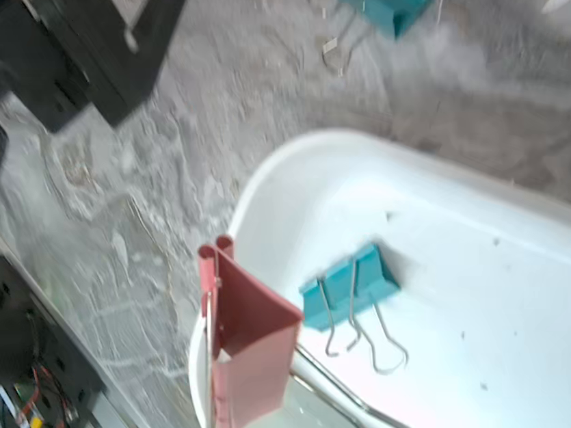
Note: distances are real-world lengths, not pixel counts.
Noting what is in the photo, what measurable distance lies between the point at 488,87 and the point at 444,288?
3.76 inches

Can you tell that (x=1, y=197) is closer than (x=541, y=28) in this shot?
No

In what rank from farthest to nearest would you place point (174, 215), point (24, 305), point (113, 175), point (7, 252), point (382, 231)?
point (7, 252), point (24, 305), point (113, 175), point (174, 215), point (382, 231)

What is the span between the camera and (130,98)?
158 millimetres

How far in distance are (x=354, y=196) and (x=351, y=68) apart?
0.07 metres

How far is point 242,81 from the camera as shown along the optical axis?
0.31 meters

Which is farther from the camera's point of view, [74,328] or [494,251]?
[74,328]

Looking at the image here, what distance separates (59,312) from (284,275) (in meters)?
0.25

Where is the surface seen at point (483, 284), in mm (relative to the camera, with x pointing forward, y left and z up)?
(238, -92, -32)

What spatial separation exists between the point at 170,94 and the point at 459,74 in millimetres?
200

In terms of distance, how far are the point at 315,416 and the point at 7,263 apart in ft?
1.16

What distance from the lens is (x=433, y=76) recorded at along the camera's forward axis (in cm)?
25.7

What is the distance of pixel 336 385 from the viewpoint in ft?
0.88

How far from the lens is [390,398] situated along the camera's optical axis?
0.26 metres

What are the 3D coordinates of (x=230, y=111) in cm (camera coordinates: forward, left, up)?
(31.7, 4.0, 6.7)

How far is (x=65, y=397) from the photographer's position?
37.5cm

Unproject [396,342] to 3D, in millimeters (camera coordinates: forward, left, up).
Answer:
(254, -56, -63)

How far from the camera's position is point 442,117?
254 mm

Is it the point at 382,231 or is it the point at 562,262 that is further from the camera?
the point at 382,231

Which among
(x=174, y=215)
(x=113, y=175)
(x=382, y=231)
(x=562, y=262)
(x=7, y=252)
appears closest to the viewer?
(x=562, y=262)

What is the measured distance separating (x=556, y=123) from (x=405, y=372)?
133 mm

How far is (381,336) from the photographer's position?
0.845ft

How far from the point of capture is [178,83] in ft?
1.12
